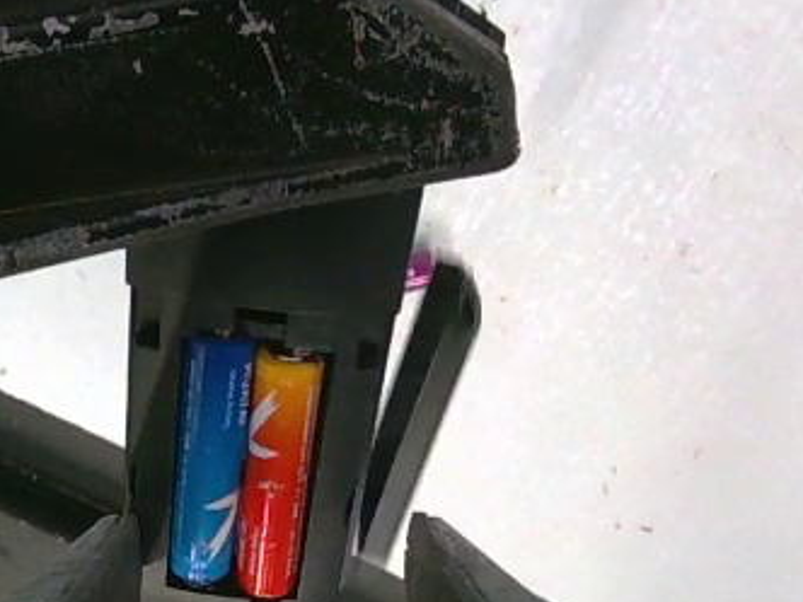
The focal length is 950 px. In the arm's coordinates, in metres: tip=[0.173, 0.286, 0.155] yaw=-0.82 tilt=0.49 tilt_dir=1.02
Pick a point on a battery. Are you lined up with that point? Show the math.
Battery: pixel (286, 383)
Spot straight below the gripper: (271, 534)
Offset right in the picture ≈ 0.003 m
Offset up in the picture ≈ 0.028 m
Picture right, in the arm's axes = (cos(yaw), sin(yaw)) = (cos(-0.82), sin(-0.82)) = (0.682, -0.731)
Picture up, in the arm's axes = (-sin(yaw), cos(yaw)) = (0.731, 0.682)
Move = offset right × picture right + offset up × picture up = 0.003 × (0.682, -0.731) + 0.028 × (0.731, 0.682) = (0.023, 0.017) m
New position = tip + move = (0.173, 0.286) + (0.023, 0.017) = (0.196, 0.303) m
Distance to move = √(0.023² + 0.017²) = 0.029 m
Lined up (within 0.02 m)? 0.029 ≥ 0.02, so no
